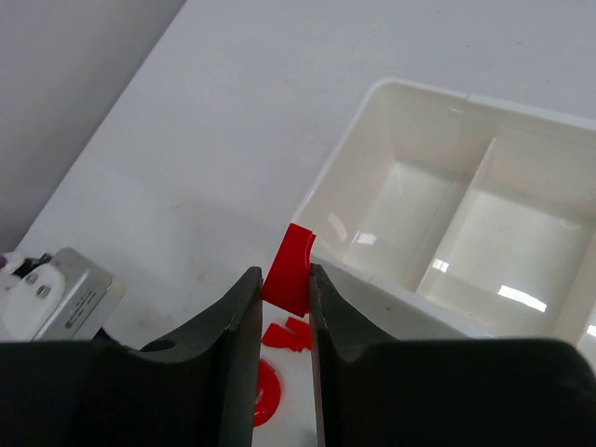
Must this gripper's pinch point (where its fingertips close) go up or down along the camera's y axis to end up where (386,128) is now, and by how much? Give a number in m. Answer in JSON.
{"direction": "up", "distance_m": 0.099}

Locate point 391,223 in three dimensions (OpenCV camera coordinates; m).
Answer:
(0.080, -0.003, 0.320)

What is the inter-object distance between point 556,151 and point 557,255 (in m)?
0.082

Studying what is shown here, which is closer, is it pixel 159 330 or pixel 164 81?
pixel 159 330

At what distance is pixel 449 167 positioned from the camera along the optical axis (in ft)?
1.028

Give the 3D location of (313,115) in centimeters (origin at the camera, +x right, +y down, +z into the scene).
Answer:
(1.4, -11.8, 39.2)

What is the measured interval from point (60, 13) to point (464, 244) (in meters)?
0.578

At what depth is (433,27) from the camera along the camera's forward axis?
0.382 m

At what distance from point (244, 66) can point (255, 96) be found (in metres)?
0.055

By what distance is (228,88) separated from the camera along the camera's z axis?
450 millimetres

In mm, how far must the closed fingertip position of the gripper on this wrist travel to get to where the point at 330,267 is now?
94

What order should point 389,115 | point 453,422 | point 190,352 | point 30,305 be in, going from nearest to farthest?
point 453,422
point 190,352
point 30,305
point 389,115

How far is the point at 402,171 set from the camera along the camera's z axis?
33.4 cm

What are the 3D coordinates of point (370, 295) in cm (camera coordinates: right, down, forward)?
(5.8, 5.8, 30.5)

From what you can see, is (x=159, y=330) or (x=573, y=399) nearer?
(x=573, y=399)

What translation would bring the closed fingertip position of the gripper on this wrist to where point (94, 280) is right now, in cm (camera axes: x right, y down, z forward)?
(-9.1, 0.6, 2.2)

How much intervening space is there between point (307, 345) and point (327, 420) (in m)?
0.235

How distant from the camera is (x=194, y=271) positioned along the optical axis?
1.220 ft

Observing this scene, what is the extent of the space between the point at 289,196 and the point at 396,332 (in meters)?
0.161

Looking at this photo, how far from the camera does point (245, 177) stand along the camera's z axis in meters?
0.392

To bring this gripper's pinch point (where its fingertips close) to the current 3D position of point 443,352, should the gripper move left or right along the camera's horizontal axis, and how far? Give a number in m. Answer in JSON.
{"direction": "right", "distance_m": 0.018}

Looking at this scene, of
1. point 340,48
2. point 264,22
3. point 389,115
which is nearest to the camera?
point 389,115

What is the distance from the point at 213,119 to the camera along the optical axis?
439 mm

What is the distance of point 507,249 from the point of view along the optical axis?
0.280m

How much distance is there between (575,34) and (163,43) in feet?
1.633

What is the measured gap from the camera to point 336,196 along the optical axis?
27.6 cm
